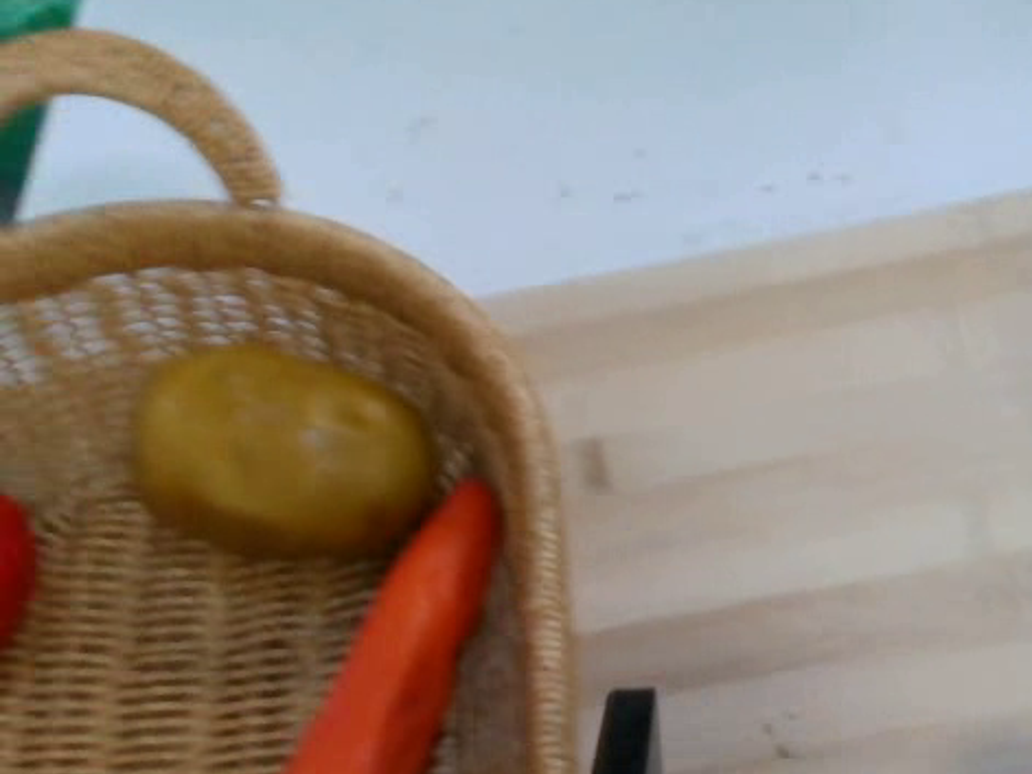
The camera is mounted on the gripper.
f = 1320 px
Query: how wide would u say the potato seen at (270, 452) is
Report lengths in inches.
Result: I'd say 2.3 inches.
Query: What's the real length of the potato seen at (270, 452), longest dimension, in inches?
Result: Probably 3.3 inches.
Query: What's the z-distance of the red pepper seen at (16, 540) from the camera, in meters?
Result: The camera is 0.378 meters from the red pepper seen at (16, 540).
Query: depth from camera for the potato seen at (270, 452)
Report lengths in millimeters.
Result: Roughly 369 millimeters from the viewpoint.
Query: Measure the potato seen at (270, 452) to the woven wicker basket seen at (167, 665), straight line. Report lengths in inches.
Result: I'd say 3.2 inches.
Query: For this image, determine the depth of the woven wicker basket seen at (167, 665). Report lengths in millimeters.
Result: Depth: 400 millimeters.
